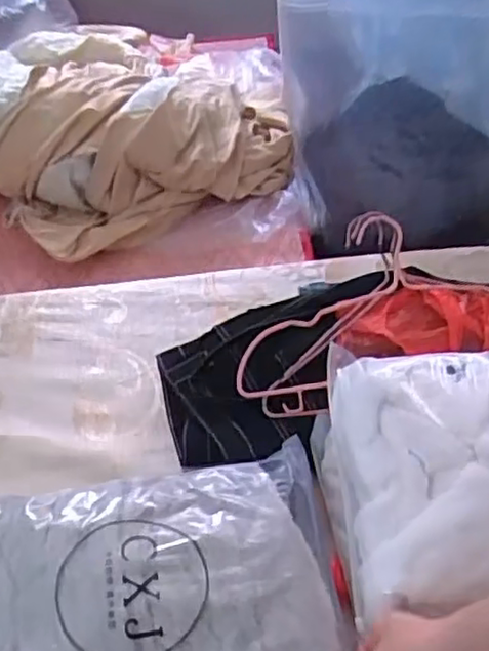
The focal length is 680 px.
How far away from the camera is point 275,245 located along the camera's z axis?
1.26 meters

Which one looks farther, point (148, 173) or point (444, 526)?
point (148, 173)

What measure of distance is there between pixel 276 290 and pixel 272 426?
11.13 inches

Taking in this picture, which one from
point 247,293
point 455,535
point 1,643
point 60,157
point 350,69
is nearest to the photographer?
point 1,643

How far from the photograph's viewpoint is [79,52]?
1.42m

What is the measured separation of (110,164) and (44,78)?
227 millimetres

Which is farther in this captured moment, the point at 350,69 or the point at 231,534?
the point at 350,69

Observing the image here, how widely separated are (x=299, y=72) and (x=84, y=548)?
3.026ft

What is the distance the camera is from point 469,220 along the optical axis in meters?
1.16

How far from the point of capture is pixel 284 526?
637mm

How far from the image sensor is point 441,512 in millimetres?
637

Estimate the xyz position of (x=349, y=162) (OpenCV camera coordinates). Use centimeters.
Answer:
(16.6, -25.5, 109.4)

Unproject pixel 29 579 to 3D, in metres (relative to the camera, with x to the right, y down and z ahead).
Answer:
(-0.189, 0.224, 0.594)

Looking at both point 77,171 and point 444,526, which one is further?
point 77,171

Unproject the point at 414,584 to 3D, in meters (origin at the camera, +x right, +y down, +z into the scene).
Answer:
(0.158, 0.241, 0.610)

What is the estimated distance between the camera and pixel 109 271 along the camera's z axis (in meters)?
1.24

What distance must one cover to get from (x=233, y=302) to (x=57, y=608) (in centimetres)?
52.5

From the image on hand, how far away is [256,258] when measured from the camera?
1.26 meters

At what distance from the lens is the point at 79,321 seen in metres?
1.00

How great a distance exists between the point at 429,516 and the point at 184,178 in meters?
0.81

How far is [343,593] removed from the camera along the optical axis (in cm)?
69.9

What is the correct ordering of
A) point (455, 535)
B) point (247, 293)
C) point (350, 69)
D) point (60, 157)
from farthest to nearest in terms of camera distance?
point (350, 69), point (60, 157), point (247, 293), point (455, 535)

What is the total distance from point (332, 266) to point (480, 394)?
0.41m
